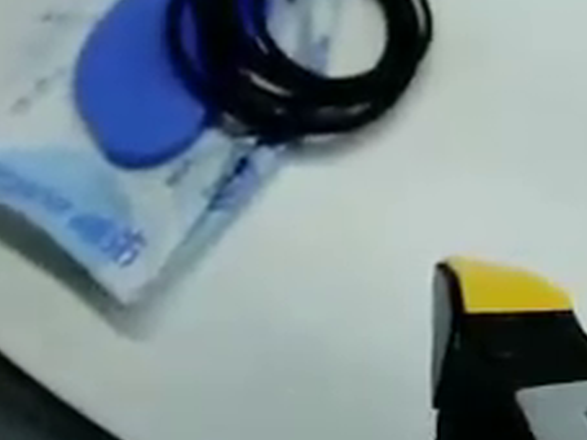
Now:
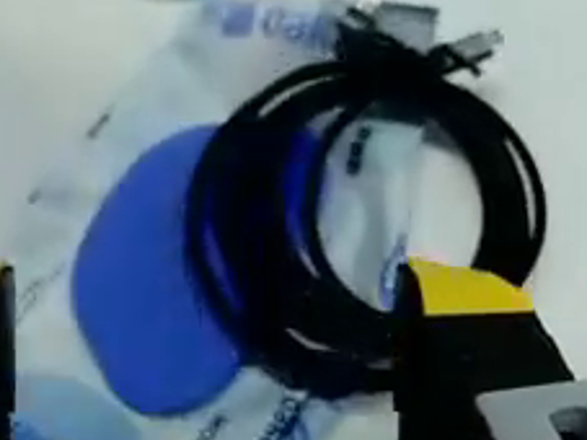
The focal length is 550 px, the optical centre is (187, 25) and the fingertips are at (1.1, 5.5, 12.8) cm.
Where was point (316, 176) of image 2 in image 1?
out of view
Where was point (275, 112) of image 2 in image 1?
out of view
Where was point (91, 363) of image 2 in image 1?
[86, 135]
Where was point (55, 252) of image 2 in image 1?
[59, 58]
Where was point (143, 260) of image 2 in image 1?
[131, 55]
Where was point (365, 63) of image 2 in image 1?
out of view
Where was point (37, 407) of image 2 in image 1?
[41, 166]
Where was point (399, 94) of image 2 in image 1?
out of view
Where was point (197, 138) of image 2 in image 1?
out of view
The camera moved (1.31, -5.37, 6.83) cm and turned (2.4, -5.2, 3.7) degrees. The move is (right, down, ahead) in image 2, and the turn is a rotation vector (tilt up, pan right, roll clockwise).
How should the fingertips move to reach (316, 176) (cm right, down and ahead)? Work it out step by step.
Same point in image 1: out of view, so can't triangulate
Depth: about 16.5 cm
Right of the camera: about 4.1 cm
Down from the camera: about 4.8 cm
From the fingertips = (right, down, depth) - fingertips = (4.1, 4.8, 16.5) - (1.1, 5.5, 12.8) = (3.0, -0.7, 3.7) cm
Between the fingers? no
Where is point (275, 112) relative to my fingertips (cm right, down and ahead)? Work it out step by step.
Same point in image 1: out of view, so can't triangulate
Depth: about 18.4 cm
Right of the camera = (x - centre x) * depth / focal length = (275 - 187) * 18.4 / 550 = 2.9 cm
Down from the camera = (y - centre y) * depth / focal length = (112 - 25) * 18.4 / 550 = 2.9 cm
From the fingertips = (right, down, depth) - fingertips = (2.9, 2.9, 18.4) - (1.1, 5.5, 12.8) = (1.8, -2.6, 5.6) cm
Between the fingers? no
